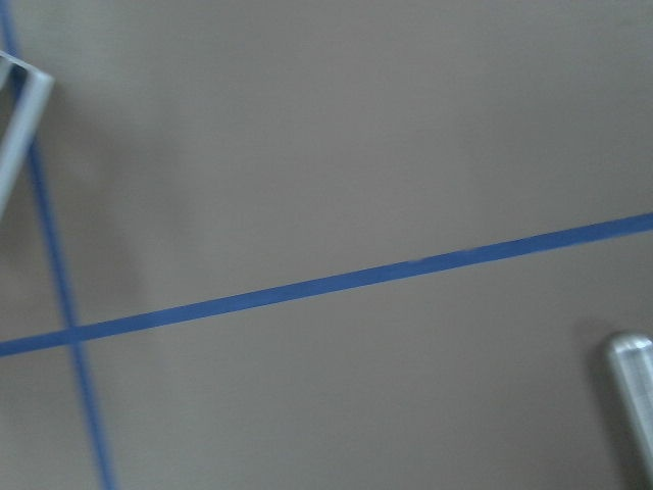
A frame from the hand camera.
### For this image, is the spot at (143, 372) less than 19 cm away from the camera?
no

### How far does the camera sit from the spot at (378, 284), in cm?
31.2 cm

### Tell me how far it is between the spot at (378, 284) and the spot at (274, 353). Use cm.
8.5 cm

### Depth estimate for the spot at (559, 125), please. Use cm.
29.2 cm

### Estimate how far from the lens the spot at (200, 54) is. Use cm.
33.3 cm

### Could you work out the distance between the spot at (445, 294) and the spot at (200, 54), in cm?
23.5 cm

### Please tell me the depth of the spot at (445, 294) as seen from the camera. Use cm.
30.4 cm

